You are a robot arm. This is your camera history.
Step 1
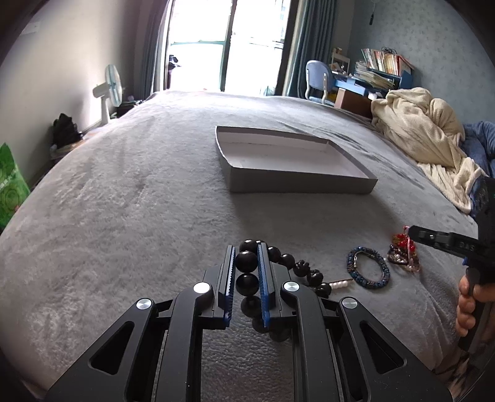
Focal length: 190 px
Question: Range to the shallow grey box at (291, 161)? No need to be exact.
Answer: 15 in

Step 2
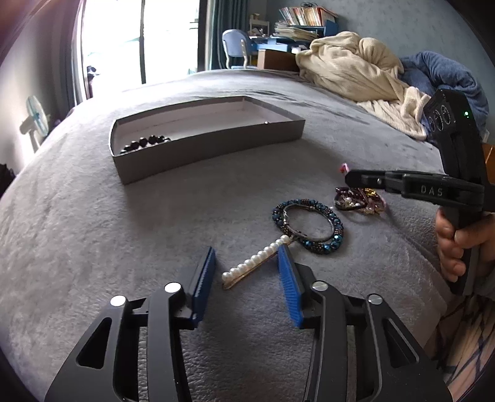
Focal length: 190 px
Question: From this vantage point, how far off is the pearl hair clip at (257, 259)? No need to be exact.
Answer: 5 in

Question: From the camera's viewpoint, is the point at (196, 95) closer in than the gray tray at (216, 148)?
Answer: nope

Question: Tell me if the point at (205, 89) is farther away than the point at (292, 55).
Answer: nope

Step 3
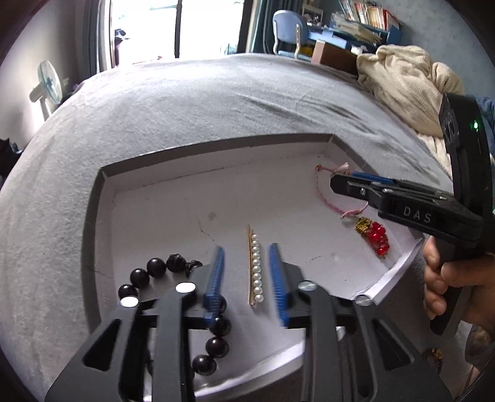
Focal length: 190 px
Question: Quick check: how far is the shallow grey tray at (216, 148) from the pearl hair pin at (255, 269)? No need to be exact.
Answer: 5 in

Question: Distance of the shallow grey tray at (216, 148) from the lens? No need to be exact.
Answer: 7 in

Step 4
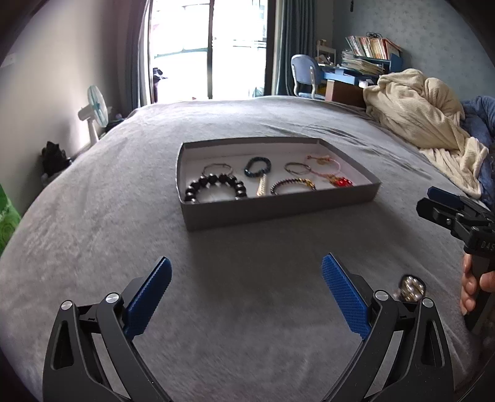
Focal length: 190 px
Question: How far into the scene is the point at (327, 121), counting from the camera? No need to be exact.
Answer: 28 in

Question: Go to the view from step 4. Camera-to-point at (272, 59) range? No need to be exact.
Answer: 79 in

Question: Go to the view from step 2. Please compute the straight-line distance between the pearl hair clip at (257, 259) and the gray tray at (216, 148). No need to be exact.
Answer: 6 in

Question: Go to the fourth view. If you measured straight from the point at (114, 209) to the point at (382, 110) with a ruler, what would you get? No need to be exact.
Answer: 53 in

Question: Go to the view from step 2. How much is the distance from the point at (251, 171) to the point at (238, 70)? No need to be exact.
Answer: 43 in

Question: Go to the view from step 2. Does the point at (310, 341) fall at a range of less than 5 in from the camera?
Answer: yep

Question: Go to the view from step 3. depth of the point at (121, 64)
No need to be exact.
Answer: 64 in

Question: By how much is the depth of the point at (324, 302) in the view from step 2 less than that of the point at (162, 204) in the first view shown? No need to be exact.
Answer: 6 in

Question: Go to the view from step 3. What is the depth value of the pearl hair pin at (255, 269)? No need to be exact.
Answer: 5 in

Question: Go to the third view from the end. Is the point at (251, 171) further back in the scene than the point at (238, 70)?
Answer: nope

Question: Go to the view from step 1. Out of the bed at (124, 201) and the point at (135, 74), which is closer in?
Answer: the bed at (124, 201)

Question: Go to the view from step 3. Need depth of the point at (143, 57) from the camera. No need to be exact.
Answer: 66 in

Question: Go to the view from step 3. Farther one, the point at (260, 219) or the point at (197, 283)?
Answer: the point at (260, 219)

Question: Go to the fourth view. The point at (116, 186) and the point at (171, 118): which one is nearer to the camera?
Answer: the point at (116, 186)

